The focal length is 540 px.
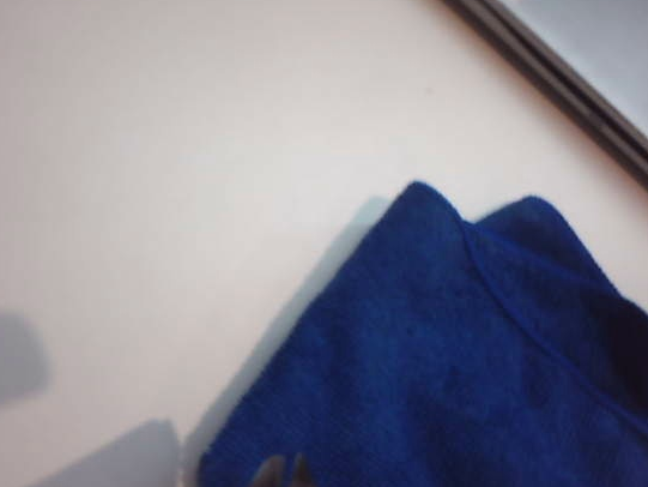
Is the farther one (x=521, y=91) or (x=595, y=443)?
(x=521, y=91)

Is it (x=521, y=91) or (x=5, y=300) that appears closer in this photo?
(x=5, y=300)

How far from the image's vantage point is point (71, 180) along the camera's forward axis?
188 millimetres

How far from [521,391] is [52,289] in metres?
0.160

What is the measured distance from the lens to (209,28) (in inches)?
8.83

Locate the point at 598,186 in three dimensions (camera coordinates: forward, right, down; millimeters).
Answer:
(253, 128, -27)

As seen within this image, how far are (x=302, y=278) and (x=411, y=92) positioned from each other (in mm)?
102

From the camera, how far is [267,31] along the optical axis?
231mm

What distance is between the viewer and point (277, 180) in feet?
0.685

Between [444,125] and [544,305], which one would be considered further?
[444,125]

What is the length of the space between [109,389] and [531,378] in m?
0.142

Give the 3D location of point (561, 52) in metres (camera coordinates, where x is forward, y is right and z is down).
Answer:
(0.249, 0.108, -0.087)

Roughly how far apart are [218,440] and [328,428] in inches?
1.26

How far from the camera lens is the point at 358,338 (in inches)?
6.64

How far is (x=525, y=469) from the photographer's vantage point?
17.4cm

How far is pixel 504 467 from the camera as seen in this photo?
0.172m

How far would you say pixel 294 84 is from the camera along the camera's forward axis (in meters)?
0.226

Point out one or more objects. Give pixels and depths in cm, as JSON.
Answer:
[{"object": "rag", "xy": [462, 392], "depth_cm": 17.8}]
